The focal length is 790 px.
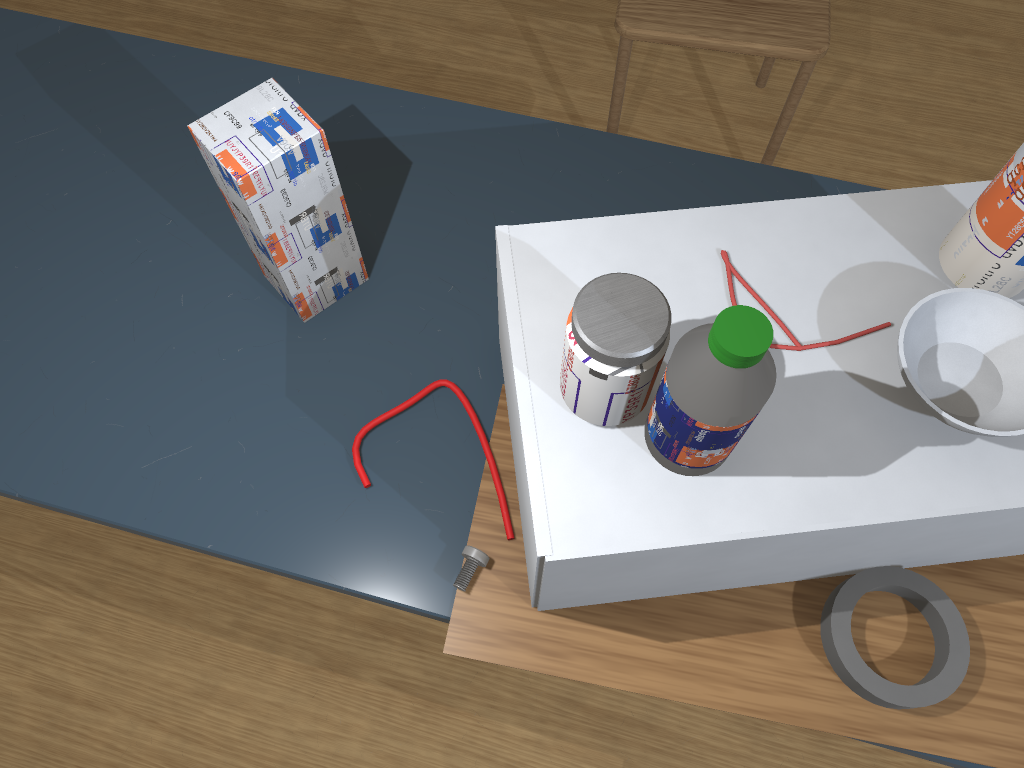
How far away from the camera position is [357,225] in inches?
32.43

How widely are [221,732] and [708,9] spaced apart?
5.662ft

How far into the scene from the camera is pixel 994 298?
53.3 centimetres

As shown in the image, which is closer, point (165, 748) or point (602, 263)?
point (602, 263)

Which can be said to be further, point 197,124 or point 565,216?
point 565,216

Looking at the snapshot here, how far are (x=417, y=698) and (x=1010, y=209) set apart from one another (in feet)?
4.338

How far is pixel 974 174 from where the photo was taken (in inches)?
80.30

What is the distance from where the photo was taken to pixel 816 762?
4.767 ft

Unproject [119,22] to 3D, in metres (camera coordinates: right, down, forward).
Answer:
(-1.134, -1.045, 2.286)

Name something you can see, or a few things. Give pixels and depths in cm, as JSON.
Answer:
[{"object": "jar", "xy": [614, 348], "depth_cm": 44.0}, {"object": "box", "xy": [283, 195], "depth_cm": 62.7}]

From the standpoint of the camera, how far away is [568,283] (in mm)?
577

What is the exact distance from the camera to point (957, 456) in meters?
0.519

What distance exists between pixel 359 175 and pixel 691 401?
0.550m

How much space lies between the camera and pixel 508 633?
64.5 cm

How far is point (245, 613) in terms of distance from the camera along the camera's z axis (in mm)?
1570

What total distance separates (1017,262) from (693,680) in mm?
384

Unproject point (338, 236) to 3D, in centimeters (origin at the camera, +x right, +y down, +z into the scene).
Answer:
(-15.6, -13.3, 71.2)
